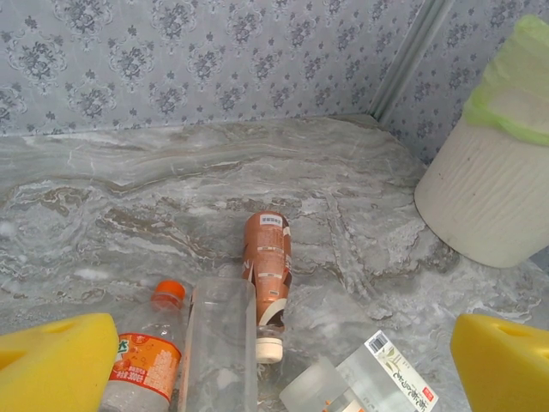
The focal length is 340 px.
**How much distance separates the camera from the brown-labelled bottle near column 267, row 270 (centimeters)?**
36.0 centimeters or so.

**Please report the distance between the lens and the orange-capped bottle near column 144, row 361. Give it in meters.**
0.265 meters.

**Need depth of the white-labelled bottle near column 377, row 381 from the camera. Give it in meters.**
Roughly 0.316 meters.

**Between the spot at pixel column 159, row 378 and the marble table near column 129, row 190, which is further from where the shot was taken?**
The marble table near column 129, row 190, I'd say.

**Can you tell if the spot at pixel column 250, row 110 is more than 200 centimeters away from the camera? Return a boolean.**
false

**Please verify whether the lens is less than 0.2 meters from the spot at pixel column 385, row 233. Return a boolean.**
false

